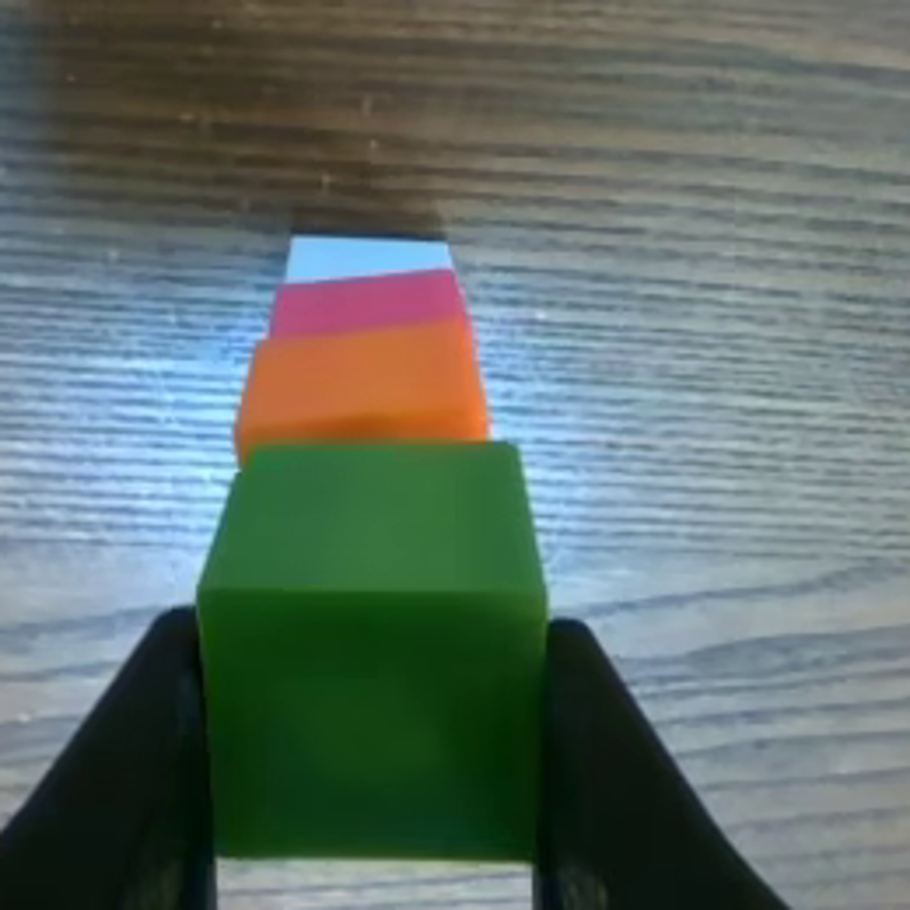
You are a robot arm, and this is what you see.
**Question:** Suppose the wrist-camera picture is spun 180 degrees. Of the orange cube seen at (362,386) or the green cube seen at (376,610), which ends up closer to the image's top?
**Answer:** the green cube

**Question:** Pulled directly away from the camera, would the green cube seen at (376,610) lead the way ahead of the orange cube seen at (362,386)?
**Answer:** no

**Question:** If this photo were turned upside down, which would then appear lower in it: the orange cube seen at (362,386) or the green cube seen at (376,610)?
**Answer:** the orange cube

